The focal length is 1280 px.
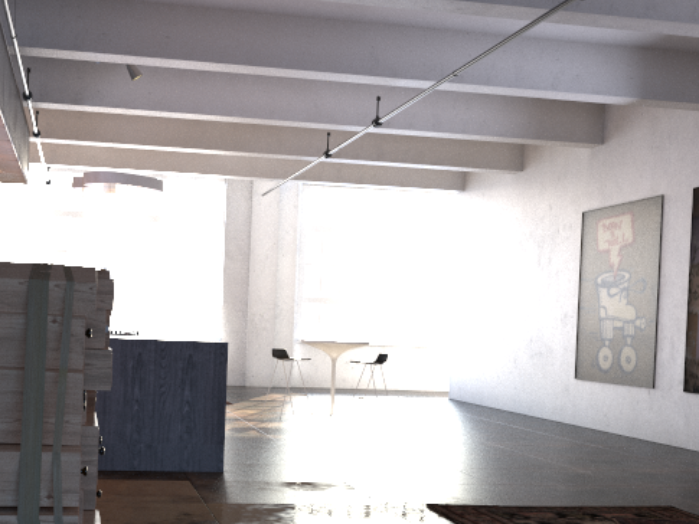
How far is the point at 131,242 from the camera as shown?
22.9 m

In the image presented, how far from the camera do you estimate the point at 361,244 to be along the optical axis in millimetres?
24013

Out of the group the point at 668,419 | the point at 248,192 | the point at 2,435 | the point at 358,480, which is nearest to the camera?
the point at 2,435

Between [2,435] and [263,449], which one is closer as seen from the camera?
[2,435]

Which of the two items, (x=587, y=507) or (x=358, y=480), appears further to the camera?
(x=358, y=480)

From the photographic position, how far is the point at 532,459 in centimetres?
1119

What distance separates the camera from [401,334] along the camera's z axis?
949 inches

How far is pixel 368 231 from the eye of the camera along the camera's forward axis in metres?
24.1

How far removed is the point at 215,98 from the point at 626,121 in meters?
4.77

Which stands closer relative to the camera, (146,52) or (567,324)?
(146,52)

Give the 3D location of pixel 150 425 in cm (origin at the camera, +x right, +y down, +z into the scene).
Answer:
(-145, 119, 926)

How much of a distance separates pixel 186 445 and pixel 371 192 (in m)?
15.1

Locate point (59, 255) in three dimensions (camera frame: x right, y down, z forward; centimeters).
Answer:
(-512, -10, 2271)

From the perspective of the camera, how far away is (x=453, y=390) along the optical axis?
838 inches

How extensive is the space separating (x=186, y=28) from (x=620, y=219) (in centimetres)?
590

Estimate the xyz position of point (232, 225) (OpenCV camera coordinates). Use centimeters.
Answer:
(-211, -65, 2325)

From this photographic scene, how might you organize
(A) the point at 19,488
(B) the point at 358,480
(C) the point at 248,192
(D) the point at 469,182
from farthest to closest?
(C) the point at 248,192 → (D) the point at 469,182 → (B) the point at 358,480 → (A) the point at 19,488

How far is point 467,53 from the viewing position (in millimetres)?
12325

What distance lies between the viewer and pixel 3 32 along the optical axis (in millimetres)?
10364

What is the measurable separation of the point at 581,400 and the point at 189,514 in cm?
947

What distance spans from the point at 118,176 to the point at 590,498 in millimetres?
7906

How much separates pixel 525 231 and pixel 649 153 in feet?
13.2

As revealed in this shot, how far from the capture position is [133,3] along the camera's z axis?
38.4ft
